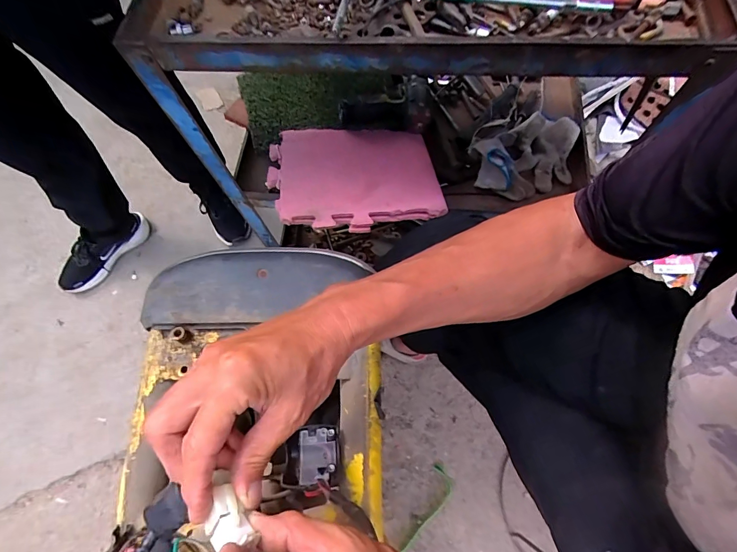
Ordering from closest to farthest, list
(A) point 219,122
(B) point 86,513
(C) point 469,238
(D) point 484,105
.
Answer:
1. (C) point 469,238
2. (D) point 484,105
3. (B) point 86,513
4. (A) point 219,122

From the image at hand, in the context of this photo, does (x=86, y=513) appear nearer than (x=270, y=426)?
No

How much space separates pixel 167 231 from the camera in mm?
1069

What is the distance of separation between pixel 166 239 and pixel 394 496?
0.903 metres

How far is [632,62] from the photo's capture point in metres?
0.366

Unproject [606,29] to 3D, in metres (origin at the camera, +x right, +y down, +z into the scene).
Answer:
(0.262, -0.271, 0.410)

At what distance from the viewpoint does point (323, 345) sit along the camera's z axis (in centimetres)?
25.6

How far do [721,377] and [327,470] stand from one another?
308 mm

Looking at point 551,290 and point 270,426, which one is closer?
point 270,426

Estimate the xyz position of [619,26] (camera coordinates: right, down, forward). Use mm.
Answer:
(275, -274, 408)

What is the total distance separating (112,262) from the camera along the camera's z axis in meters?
1.000

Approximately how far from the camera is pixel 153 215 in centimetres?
105.8

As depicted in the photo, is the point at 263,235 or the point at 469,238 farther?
the point at 263,235

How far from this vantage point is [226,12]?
456mm

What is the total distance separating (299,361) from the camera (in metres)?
0.243

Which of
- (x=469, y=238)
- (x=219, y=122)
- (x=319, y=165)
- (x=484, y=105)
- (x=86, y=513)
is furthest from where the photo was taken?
(x=219, y=122)

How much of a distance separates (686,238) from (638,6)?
319 mm

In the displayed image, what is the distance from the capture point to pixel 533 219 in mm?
327

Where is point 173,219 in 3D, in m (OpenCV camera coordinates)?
(-0.569, -0.164, 1.087)

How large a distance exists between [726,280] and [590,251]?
91mm

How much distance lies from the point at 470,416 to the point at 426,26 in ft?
2.683

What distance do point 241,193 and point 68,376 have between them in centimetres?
72.9

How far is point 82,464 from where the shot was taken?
2.860 ft
